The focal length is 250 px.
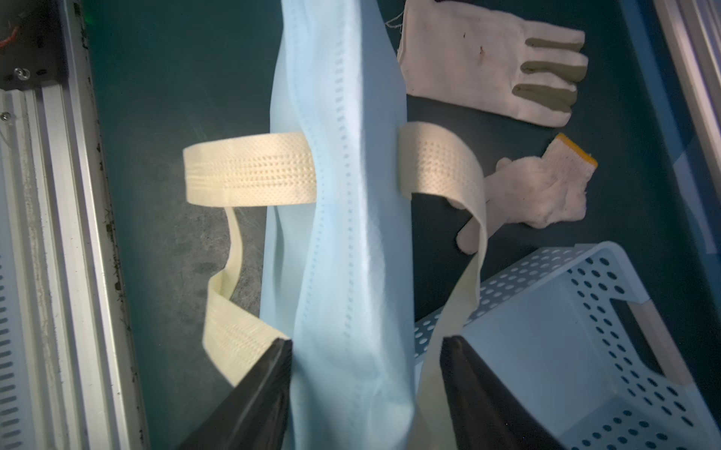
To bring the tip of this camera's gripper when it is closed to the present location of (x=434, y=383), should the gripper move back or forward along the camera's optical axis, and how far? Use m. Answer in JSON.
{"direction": "back", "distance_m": 0.021}

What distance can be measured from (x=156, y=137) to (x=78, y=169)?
94mm

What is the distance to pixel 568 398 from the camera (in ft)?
1.022

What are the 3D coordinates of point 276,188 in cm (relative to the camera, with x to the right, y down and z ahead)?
(-3.1, -0.8, 9.4)

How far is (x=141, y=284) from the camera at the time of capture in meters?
0.296

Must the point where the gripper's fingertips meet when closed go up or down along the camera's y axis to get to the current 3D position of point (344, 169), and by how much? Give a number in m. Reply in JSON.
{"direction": "up", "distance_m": 0.061}

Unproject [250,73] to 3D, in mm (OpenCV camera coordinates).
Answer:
(-142, -164, 325)

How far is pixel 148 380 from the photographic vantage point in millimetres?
288

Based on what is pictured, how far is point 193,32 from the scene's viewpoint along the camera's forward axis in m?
0.327

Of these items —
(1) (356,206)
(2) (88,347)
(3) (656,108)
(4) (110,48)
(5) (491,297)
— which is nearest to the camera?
(1) (356,206)

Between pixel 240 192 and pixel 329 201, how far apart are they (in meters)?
0.045

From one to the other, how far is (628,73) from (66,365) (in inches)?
31.28

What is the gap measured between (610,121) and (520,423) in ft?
1.523

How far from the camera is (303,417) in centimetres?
8.2

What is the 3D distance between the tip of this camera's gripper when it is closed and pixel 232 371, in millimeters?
69

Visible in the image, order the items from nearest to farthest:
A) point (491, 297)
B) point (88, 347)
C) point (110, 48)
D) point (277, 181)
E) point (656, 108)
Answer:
point (277, 181)
point (491, 297)
point (88, 347)
point (110, 48)
point (656, 108)

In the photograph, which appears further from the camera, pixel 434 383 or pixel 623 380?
pixel 623 380

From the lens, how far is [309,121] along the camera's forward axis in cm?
7.7

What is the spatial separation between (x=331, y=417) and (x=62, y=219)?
0.407 meters

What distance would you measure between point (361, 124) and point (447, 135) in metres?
0.039

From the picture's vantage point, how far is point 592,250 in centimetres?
25.4

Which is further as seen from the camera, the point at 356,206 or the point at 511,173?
the point at 511,173

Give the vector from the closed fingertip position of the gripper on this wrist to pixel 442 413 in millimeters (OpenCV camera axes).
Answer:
(21, -1, -29)

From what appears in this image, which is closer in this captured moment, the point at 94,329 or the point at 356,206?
the point at 356,206

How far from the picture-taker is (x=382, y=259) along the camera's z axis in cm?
7.3

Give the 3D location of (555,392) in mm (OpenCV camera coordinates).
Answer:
(239, 209, 311)

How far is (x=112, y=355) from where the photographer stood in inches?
11.25
